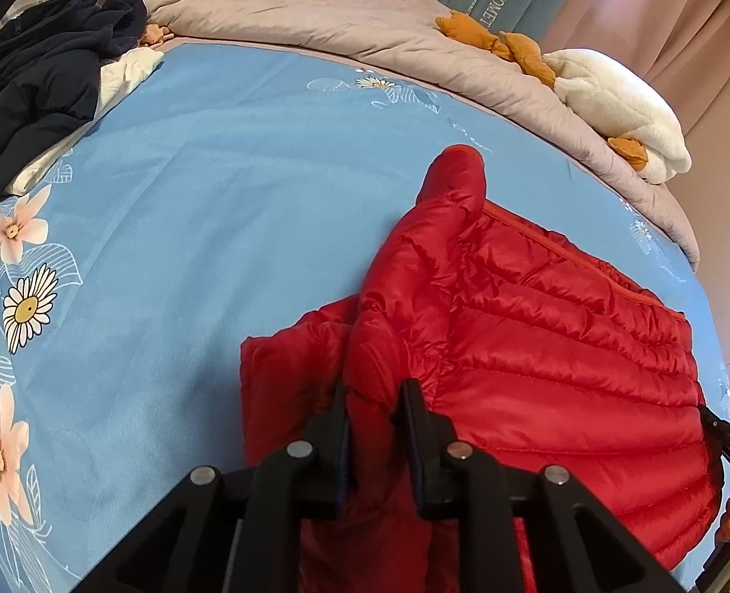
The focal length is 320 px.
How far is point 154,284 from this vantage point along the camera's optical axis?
16.8 cm

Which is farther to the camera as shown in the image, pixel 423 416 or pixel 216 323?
pixel 216 323

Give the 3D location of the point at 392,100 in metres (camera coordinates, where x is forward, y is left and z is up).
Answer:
(0.367, -0.034, 0.262)

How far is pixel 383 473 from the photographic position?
0.089m

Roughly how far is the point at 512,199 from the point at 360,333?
28.9cm

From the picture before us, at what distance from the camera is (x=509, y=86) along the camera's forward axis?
43.8 centimetres

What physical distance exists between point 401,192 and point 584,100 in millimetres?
645

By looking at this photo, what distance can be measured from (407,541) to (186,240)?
20.9cm

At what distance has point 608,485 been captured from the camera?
0.113 meters

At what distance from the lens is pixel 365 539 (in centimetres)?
8.1

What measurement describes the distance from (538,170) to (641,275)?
0.773 ft

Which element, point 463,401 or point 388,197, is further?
point 388,197

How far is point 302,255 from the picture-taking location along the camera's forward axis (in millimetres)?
207

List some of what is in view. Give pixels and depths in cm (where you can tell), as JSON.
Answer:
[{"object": "blue flowered bed sheet", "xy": [212, 219], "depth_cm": 20.2}, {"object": "grey duvet", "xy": [357, 27]}, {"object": "red quilted puffer jacket", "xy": [544, 354], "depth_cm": 14.8}]

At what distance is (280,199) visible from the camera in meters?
0.226

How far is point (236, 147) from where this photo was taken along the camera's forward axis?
9.69 inches

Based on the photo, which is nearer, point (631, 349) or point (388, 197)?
point (631, 349)

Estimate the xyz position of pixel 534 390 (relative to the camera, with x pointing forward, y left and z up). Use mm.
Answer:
(137, -84, -46)
